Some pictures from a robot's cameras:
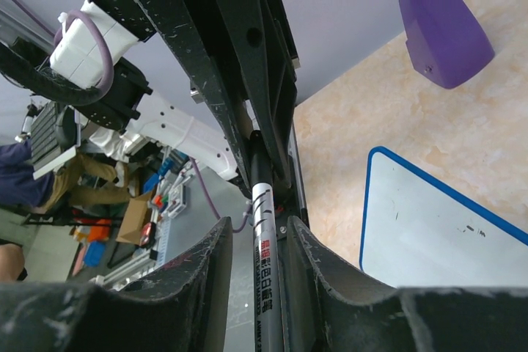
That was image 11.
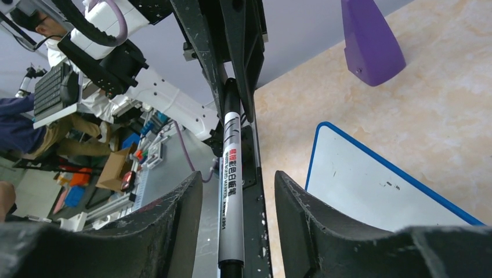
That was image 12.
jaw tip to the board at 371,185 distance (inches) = 9
